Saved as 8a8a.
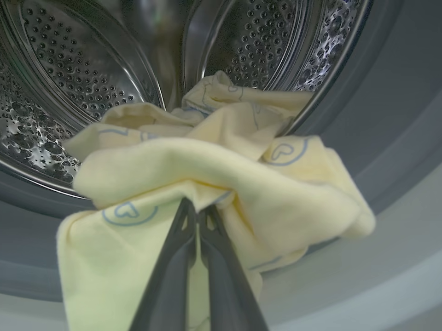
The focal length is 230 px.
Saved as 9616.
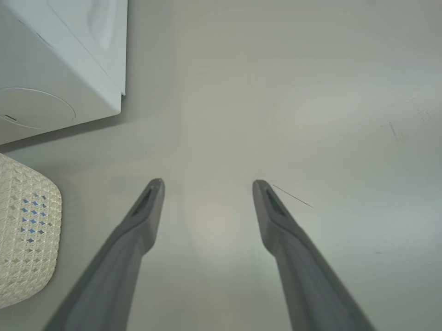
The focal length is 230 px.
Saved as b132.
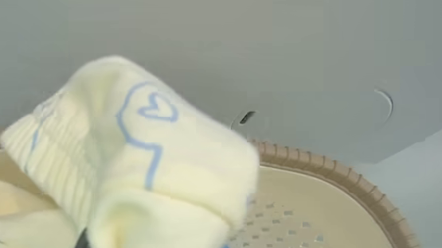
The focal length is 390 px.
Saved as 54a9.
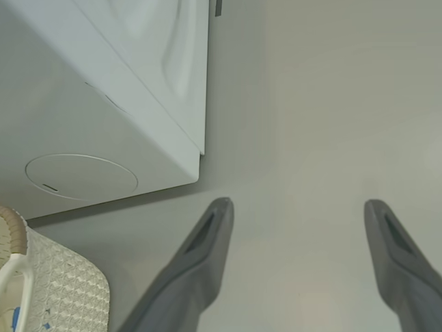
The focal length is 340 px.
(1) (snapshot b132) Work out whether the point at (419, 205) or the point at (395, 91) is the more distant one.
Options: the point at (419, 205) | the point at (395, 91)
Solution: the point at (419, 205)
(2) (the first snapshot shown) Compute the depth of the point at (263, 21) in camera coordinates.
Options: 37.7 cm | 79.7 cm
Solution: 37.7 cm
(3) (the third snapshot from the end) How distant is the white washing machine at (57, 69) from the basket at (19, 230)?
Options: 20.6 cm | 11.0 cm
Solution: 20.6 cm
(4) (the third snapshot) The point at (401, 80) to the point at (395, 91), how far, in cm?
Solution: 1.4 cm
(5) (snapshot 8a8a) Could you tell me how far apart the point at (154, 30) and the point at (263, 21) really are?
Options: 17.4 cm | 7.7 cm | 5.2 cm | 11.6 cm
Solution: 17.4 cm
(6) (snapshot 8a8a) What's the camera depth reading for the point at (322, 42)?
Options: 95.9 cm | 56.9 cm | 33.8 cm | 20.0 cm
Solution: 33.8 cm
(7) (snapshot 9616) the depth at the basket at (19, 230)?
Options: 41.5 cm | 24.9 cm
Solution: 24.9 cm
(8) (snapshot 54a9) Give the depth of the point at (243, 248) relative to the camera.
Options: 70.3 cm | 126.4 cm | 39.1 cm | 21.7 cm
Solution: 39.1 cm
